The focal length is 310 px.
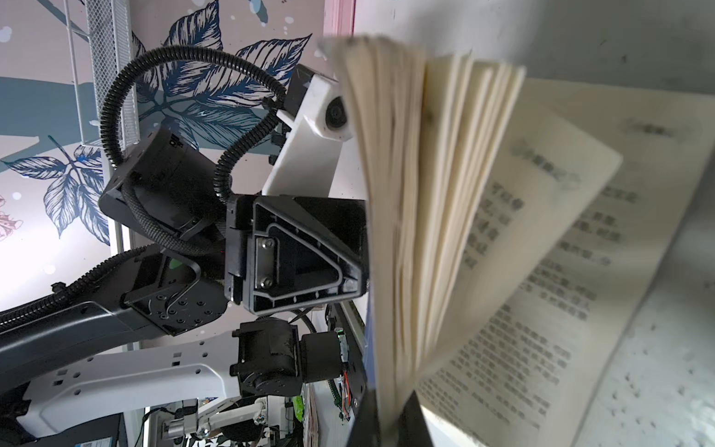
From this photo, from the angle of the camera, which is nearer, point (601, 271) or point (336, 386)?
point (601, 271)

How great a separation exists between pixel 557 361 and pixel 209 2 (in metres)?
0.70

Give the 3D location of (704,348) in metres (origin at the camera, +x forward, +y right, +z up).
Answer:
(0.087, 0.109, -0.037)

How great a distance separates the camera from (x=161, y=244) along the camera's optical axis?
0.25 metres

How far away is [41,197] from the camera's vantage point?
60.0 centimetres

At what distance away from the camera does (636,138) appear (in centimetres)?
10.3

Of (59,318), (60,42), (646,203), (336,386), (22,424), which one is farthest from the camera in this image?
(60,42)

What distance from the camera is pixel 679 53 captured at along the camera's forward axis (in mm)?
92

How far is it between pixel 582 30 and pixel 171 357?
47.1cm

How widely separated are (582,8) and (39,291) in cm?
87.3

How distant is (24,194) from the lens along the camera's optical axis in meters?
0.59

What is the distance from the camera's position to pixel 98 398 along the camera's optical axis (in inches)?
14.14

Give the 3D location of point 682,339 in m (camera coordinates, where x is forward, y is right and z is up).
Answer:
(0.092, 0.108, -0.036)

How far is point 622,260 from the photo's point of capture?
0.11 m

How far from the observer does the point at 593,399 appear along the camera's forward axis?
12.0 cm

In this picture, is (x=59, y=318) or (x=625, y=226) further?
(x=59, y=318)

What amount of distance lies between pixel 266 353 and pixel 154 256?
0.18m

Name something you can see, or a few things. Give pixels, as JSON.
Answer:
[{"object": "book", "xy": [398, 194]}]
